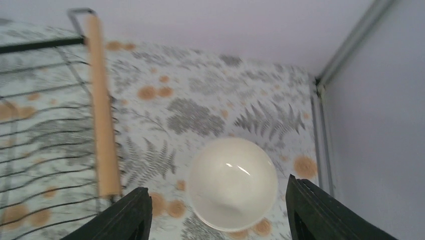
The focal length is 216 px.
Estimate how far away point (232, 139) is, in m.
0.302
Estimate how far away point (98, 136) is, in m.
0.208
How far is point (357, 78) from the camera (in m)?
0.419
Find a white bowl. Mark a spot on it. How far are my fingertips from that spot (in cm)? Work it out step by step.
Where the fingertips would meet: pixel (217, 198), depth ≈ 9.5 cm
White bowl: pixel (233, 182), depth ≈ 31.9 cm
Ahead = object depth − fingertip depth = 31.9 − 9.5 = 22.4 cm
Right of the fingertips ≈ 2.7 cm
Down from the fingertips ≈ 5.6 cm
Total distance = √(ahead² + right² + down²) = √(22.4² + 2.7² + 5.6²) = 23.2 cm
